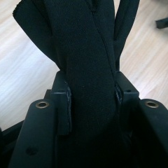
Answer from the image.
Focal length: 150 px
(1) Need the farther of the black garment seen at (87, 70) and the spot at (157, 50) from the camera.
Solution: the spot at (157, 50)
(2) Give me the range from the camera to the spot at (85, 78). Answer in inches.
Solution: 3.4 inches
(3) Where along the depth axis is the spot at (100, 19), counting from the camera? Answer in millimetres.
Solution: 87 millimetres
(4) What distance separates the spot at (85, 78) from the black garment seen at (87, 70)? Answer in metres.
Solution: 0.005 metres
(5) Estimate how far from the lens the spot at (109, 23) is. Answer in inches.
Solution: 3.6 inches
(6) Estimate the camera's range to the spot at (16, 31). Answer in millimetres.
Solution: 267 millimetres
